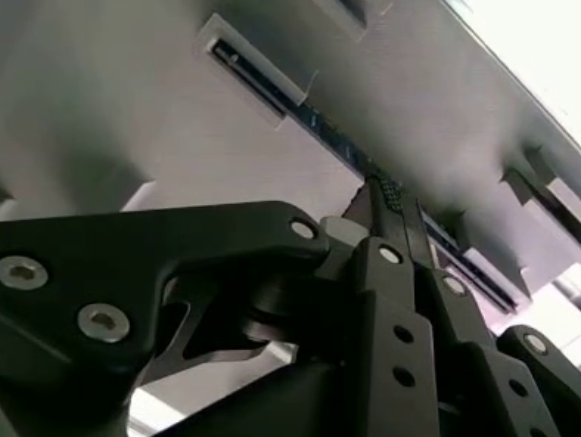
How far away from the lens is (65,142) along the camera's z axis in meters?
0.22

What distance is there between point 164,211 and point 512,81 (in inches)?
5.44

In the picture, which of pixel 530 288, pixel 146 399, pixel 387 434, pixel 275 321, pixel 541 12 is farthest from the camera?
pixel 146 399

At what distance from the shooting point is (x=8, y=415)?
73mm

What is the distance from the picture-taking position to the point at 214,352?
113 millimetres

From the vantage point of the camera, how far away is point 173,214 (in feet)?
0.35

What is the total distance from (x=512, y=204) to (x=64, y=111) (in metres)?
0.17

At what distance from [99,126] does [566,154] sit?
0.17 m

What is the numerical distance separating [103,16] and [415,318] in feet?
0.50

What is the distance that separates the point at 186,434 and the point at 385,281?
5.4 centimetres

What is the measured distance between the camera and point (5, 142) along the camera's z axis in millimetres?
224

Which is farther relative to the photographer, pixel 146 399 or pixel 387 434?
pixel 146 399

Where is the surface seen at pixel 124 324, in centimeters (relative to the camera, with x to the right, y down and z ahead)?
(-2.2, 1.4, 7.8)

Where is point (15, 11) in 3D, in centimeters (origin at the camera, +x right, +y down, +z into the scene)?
(-8.9, -6.7, 20.2)

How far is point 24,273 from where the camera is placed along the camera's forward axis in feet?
0.26

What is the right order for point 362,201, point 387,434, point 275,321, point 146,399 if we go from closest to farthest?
1. point 387,434
2. point 275,321
3. point 362,201
4. point 146,399

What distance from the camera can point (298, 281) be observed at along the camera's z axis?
0.370ft

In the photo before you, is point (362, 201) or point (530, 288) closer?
point (362, 201)

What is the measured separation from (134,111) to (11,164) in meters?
0.06

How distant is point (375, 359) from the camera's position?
8.5 cm

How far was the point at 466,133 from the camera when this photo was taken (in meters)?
0.20

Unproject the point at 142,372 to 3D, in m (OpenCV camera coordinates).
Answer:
(-0.019, 0.020, 0.077)

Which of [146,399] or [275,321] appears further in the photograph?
[146,399]
